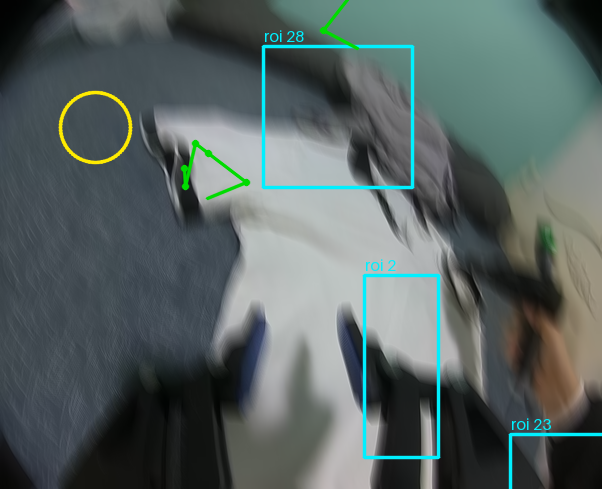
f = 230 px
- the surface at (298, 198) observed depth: 8.9 in
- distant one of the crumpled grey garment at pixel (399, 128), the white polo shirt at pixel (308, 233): the crumpled grey garment
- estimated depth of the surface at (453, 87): 23.5 in
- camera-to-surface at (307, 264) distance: 7.5 in
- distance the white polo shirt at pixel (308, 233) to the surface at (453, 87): 38.6 in
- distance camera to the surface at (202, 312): 5.1 in
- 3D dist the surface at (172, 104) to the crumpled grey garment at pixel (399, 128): 20.3 in
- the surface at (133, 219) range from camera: 5.2 in
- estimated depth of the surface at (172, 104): 9.1 in
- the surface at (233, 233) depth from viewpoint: 6.9 in
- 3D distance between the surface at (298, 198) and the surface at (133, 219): 6.1 in
